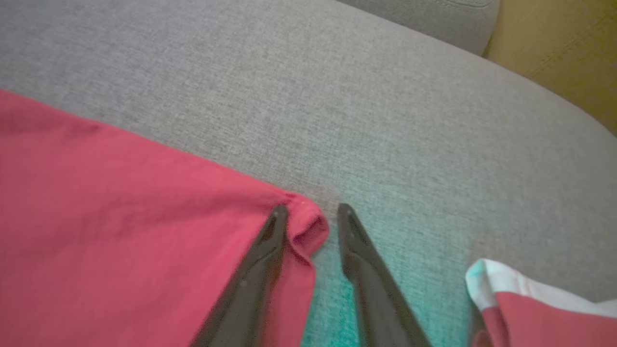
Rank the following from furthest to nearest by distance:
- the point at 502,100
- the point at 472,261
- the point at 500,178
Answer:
the point at 502,100 → the point at 500,178 → the point at 472,261

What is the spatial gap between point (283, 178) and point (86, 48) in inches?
4.55

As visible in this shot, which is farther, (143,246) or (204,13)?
(204,13)

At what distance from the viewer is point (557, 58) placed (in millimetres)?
237

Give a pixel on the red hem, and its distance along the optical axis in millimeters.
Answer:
(303, 231), 97 millimeters

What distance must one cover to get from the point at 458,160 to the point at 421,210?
0.040m

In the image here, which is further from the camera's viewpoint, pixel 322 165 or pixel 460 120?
pixel 460 120

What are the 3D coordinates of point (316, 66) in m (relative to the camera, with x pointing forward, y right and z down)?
(0.130, 0.004, -0.070)

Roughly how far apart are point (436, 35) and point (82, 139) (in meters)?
0.338

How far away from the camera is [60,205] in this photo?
0.084 metres

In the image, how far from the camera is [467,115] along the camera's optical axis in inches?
5.48

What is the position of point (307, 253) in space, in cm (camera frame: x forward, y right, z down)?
(9.7, 0.0, 2.5)

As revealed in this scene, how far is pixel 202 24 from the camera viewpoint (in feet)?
0.420

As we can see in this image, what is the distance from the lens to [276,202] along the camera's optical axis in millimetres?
101

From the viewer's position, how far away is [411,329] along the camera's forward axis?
0.201ft

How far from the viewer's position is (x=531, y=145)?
14.3 centimetres

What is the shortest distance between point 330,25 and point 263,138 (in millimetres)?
98

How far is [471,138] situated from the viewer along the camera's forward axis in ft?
0.434
